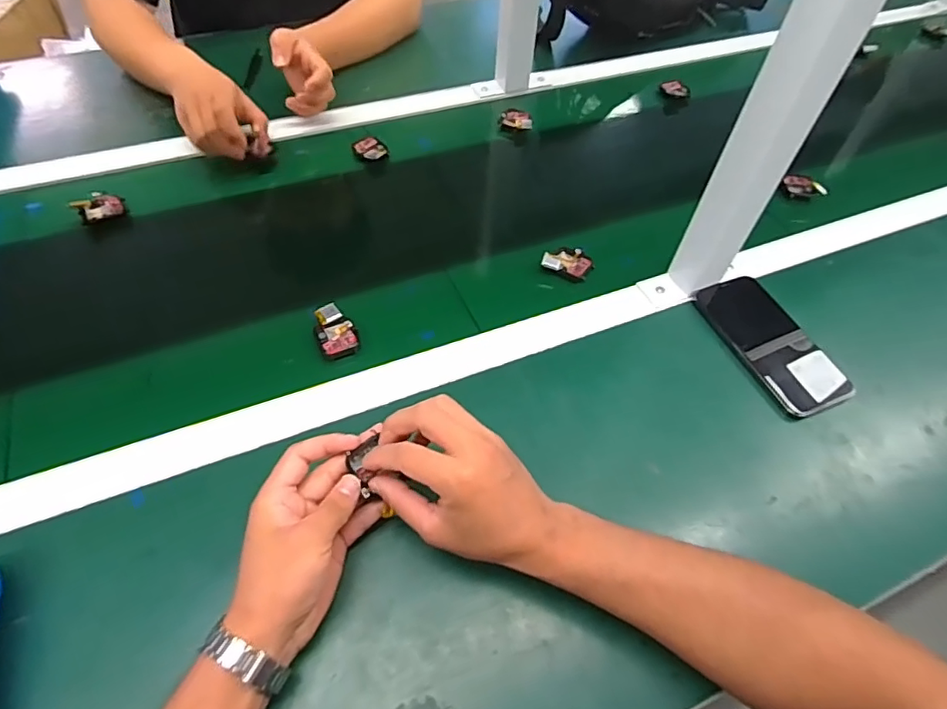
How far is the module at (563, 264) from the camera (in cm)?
60.1
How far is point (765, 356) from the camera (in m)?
0.529
